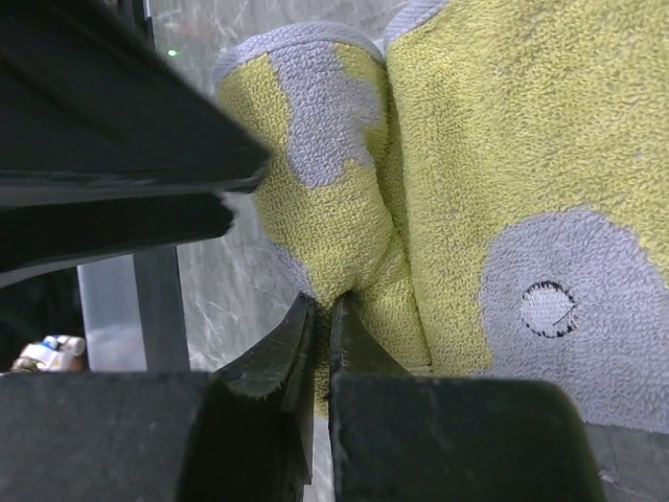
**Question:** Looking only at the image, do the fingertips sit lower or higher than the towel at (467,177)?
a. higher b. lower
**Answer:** b

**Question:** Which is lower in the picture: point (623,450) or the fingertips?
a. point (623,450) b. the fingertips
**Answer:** a

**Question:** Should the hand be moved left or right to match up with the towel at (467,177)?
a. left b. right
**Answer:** b

